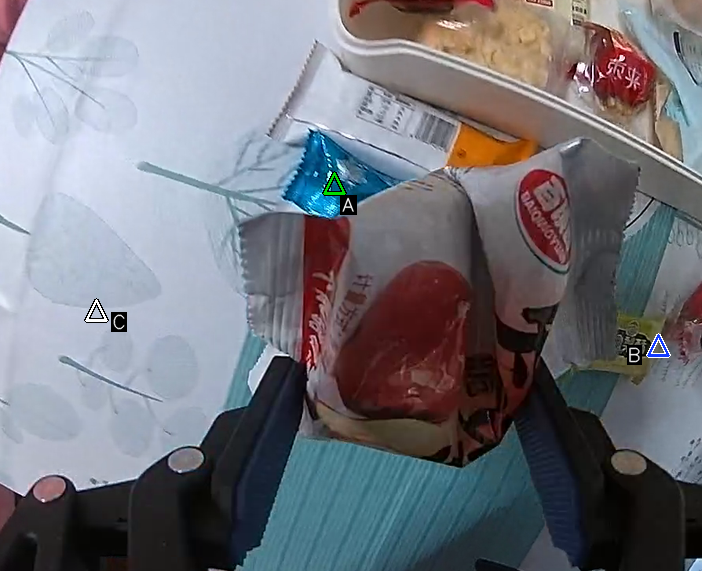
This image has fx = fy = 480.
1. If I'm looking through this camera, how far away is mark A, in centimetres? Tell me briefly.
Estimated at 22.5 cm.
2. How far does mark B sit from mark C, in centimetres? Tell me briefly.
33.9 cm
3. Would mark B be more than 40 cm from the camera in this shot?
no
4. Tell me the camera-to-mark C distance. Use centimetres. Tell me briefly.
Somewhere near 24.3 cm.
